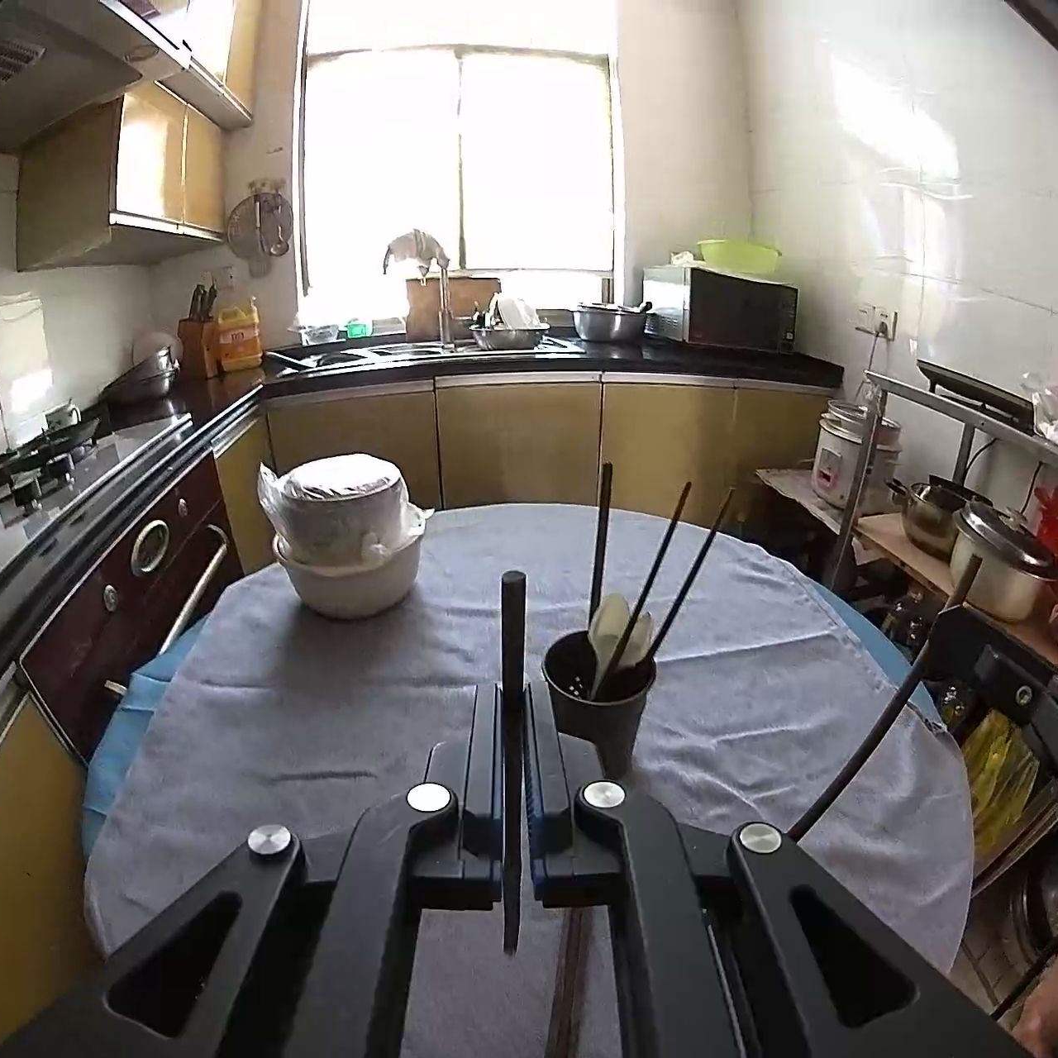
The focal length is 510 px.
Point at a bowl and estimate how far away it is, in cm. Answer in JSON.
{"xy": [331, 591], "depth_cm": 52.3}
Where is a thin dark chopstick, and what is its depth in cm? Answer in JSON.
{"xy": [626, 647], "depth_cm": 35.7}
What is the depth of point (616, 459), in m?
1.329
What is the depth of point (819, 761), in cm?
36.4
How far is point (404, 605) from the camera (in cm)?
58.7
